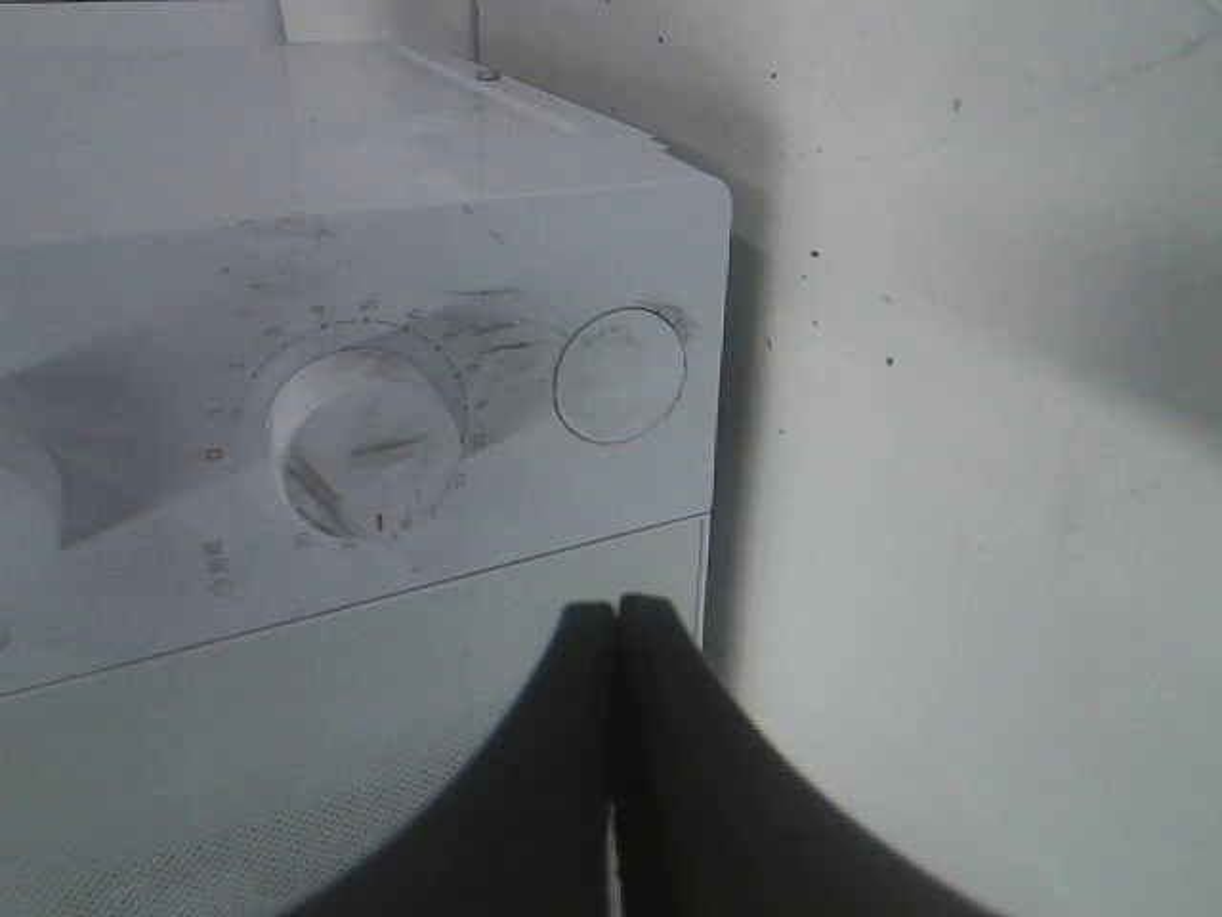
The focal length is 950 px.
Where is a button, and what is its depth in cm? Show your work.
Location: (621, 375)
Opposite edges: (619, 308), (619, 442)
Span in pixels = 442 - 308 = 134 px
True span ≈ 3.4 cm
Distance = focal length * true span / span in pixels = 950 * 3.4 / 134 = 24.1 cm
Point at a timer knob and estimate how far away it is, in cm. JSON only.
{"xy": [365, 436], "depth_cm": 19.2}
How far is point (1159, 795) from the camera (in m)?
0.157
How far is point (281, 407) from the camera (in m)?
0.193
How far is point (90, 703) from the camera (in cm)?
20.7
